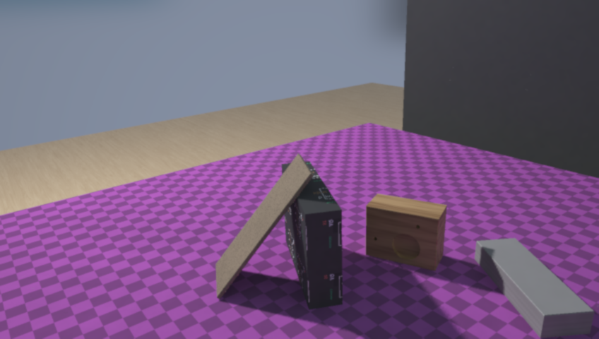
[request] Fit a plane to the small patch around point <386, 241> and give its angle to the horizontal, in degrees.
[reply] 90
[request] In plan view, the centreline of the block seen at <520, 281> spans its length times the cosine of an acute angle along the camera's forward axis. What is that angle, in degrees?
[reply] 3
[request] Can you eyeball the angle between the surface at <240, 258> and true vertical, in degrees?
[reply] 39
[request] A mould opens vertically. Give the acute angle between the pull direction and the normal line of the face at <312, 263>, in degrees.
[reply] 90
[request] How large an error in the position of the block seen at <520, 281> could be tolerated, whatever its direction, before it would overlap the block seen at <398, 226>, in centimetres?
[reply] 3.2
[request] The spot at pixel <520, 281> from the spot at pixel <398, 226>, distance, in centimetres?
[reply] 12.1
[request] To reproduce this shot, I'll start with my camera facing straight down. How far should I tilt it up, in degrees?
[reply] 70
